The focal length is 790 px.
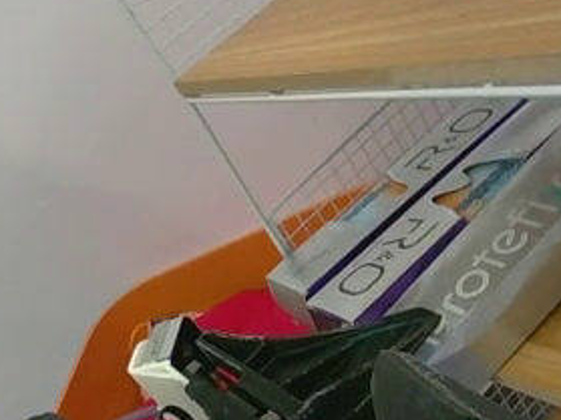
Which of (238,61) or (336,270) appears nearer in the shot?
(238,61)

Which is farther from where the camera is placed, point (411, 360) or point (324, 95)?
point (324, 95)

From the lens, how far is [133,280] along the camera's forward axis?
887mm

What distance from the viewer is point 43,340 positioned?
951 millimetres

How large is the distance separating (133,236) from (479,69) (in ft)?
2.09

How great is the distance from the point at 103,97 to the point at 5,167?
147 mm

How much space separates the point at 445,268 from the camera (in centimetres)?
39.6

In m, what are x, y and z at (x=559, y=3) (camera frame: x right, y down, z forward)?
(0.085, -0.063, 0.261)

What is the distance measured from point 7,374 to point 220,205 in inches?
15.89

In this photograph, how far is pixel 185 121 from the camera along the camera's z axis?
775 millimetres

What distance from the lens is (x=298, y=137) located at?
2.549ft

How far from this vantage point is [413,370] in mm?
133

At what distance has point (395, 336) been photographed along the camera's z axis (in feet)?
1.20

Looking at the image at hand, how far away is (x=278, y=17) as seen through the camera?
0.44m

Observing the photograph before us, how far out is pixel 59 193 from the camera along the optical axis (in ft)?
2.73

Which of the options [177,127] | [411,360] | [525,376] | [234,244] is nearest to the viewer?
[411,360]

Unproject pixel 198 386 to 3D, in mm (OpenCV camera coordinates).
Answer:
(-41, 88, 383)

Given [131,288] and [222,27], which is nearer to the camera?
[222,27]

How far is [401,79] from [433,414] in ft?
0.63

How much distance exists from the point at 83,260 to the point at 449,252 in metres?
0.56

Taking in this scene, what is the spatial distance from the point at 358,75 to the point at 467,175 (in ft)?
0.54

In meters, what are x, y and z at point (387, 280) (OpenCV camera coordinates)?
(0.053, 0.036, 0.413)

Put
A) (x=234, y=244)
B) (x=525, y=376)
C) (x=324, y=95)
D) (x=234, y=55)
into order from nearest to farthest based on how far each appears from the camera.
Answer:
(x=324, y=95) < (x=525, y=376) < (x=234, y=55) < (x=234, y=244)
